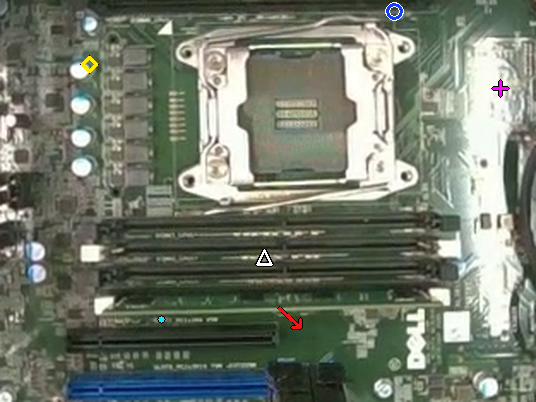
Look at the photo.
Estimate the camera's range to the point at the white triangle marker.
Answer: 0.299 m
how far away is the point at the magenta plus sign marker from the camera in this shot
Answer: 0.293 m
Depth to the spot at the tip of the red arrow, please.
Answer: 0.304 m
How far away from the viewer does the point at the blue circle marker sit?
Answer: 0.288 m
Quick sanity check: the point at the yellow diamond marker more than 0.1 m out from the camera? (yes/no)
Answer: yes
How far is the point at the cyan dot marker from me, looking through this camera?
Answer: 0.303 m
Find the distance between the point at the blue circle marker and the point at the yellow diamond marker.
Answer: 0.135 m
